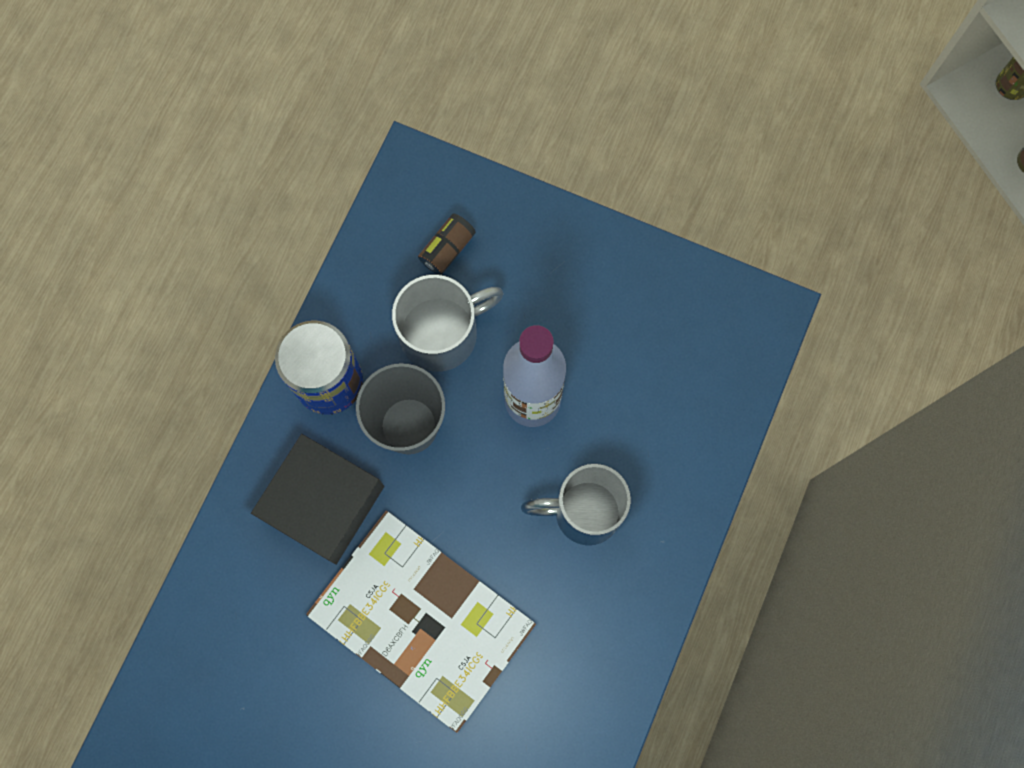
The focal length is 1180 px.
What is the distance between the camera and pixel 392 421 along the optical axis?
1.248 metres

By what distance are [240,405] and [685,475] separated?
1.125 meters

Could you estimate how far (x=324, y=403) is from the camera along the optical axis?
119.8cm

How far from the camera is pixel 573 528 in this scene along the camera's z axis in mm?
1130

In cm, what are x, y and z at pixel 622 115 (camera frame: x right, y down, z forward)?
(21.3, -51.7, 226.7)

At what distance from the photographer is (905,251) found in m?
2.201

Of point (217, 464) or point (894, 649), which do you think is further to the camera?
point (217, 464)

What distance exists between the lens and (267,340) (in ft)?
7.101

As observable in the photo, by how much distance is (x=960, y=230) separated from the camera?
221.0 cm

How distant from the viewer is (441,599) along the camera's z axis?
46.85 inches

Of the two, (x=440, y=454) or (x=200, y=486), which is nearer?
(x=440, y=454)

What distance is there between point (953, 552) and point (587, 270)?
1.560 feet

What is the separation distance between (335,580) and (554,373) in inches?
12.52

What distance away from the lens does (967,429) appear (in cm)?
129.0

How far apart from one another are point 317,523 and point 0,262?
1.329 m

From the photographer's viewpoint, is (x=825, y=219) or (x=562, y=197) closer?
(x=562, y=197)

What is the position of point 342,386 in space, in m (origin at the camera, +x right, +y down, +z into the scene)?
(-0.169, 0.002, 1.175)
